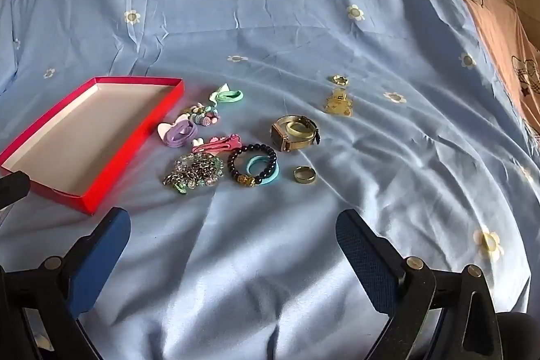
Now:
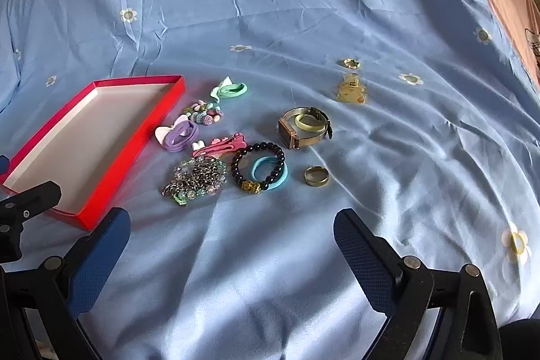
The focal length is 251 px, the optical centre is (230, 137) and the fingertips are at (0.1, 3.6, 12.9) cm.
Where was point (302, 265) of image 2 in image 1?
[293, 248]
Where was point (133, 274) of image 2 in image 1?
[135, 253]
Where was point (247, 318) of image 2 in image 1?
[243, 292]
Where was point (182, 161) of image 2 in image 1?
[182, 155]
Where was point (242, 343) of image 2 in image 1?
[239, 315]
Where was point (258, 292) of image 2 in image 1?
[254, 270]
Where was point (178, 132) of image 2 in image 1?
[179, 130]
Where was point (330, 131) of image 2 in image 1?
[317, 137]
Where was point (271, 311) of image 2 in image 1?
[265, 286]
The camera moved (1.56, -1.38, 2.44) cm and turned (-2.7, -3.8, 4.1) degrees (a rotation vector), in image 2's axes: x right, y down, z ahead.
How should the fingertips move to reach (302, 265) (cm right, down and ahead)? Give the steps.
Match in image 1: (293, 248)
Lens distortion: too large to triangulate
Depth by eye ~ 14.4 cm
Right of the camera ~ 4.7 cm
Down from the camera ~ 8.4 cm
Offset = (right, down, depth) - fingertips = (4.7, 8.4, 14.4) - (0.1, 3.6, 12.9) = (4.6, 4.8, 1.5) cm
If I closed now, would that point be between the fingertips? no
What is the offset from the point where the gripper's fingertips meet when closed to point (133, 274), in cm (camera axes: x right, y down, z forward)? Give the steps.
Match in image 1: (135, 253)
Lens distortion: too large to triangulate
Depth by eye ~ 15.3 cm
Right of the camera ~ -7.1 cm
Down from the camera ~ 10.0 cm
Offset = (right, down, depth) - fingertips = (-7.1, 10.0, 15.3) - (0.1, 3.6, 12.9) = (-7.2, 6.4, 2.4) cm
If I closed now, would that point be between the fingertips? no
